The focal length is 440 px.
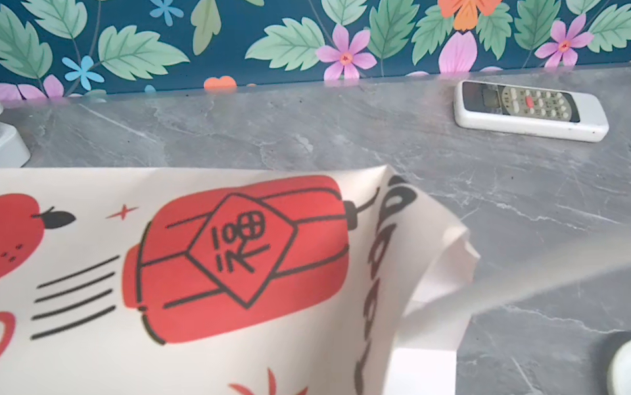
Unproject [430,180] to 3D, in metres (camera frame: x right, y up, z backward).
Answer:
(0.094, 0.012, -0.355)

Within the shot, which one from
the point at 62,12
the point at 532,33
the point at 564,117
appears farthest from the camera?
the point at 532,33

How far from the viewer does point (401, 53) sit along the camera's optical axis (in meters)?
0.471

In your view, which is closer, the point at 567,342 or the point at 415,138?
the point at 567,342

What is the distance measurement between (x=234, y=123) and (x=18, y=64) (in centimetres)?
20.6

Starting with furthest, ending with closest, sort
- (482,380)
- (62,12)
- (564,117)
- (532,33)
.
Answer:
1. (532,33)
2. (62,12)
3. (564,117)
4. (482,380)

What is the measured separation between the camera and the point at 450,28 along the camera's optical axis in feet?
1.514

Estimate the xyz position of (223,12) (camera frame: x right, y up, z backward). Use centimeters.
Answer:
(-8.1, 15.4, -42.9)

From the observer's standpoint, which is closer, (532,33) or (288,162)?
(288,162)

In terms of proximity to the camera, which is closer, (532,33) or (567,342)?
(567,342)

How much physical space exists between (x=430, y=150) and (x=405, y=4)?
0.150 meters

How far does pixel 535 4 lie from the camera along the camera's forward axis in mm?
455

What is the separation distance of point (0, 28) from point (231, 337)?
0.409m

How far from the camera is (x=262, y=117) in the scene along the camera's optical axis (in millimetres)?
409

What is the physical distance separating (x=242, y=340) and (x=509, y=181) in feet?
0.948

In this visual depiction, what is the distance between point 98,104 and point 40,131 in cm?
5.2

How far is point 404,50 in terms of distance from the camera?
0.471 meters

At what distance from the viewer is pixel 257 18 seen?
435 millimetres

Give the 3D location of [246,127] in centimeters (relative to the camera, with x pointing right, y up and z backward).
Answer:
(-5.9, 5.4, -40.0)

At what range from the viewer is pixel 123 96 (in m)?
0.440

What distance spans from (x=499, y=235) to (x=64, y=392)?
0.916ft

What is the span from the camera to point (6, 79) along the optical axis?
445mm

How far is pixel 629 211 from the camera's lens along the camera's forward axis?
32.7 cm
